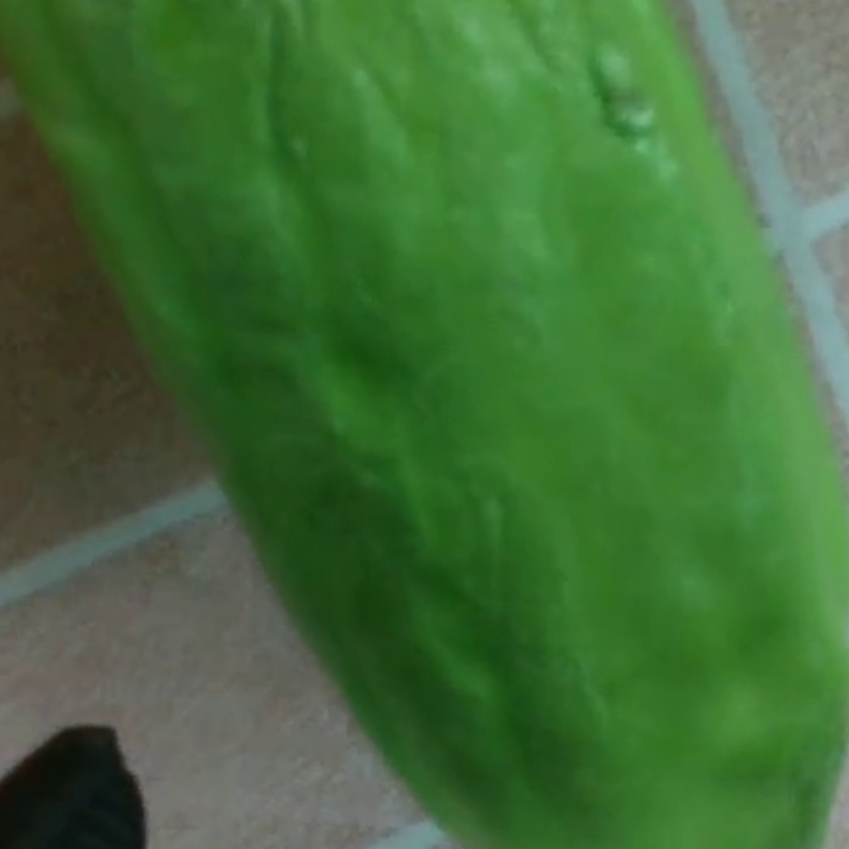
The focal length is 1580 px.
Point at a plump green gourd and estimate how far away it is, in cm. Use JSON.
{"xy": [331, 21], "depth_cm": 11.1}
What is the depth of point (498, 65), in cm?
11.3
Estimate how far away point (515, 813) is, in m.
0.129
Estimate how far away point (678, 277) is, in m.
0.119
